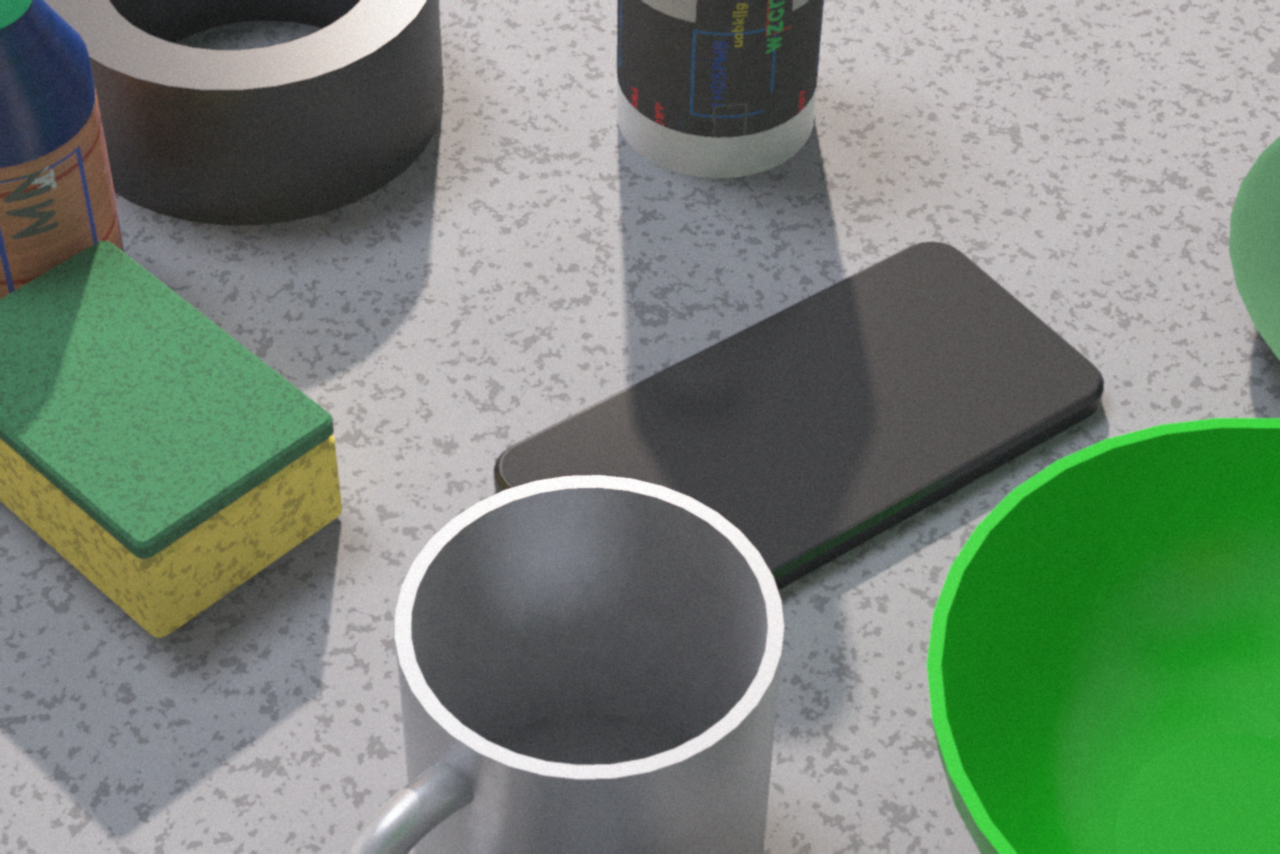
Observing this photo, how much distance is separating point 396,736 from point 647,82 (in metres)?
0.215

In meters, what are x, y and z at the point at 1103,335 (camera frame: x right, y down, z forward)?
(0.124, -0.024, 0.675)

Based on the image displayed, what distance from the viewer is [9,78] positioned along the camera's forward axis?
1.978 ft

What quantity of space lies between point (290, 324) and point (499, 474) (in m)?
0.084

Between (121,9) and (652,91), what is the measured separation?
0.511ft

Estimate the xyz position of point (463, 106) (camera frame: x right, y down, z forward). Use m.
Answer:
(-0.052, -0.094, 0.737)

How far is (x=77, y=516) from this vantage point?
1.937 ft

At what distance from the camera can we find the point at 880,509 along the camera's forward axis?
62.0cm

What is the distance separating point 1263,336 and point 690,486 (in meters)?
0.153

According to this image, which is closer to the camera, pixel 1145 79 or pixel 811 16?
pixel 811 16

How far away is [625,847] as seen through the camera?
1.612 ft

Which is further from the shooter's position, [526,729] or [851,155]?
[851,155]

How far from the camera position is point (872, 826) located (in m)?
0.565

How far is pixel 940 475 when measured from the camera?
62.8 centimetres

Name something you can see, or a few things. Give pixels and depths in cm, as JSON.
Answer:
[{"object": "phone", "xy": [836, 409], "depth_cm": 64.3}]

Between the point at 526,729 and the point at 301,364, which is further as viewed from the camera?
the point at 301,364

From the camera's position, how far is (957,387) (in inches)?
25.55

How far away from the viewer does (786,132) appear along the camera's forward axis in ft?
2.342
